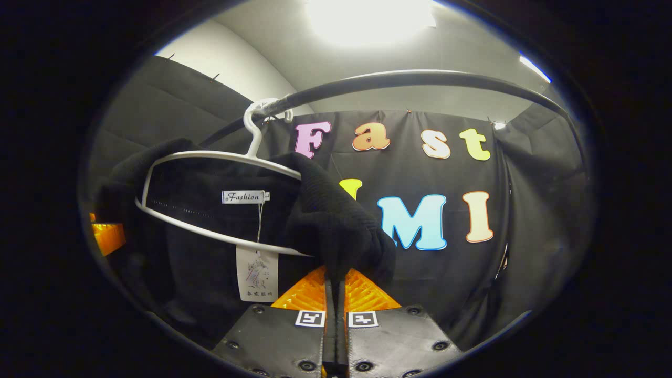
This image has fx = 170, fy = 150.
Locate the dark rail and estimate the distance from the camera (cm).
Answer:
(x=420, y=80), 14.0 centimetres
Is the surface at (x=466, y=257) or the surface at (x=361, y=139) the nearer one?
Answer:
surface at (x=466, y=257)
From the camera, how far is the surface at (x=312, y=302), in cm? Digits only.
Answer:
8.2
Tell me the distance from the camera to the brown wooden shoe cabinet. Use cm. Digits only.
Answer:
not in the image
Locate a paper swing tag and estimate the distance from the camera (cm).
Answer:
(x=256, y=273), 14.7 centimetres
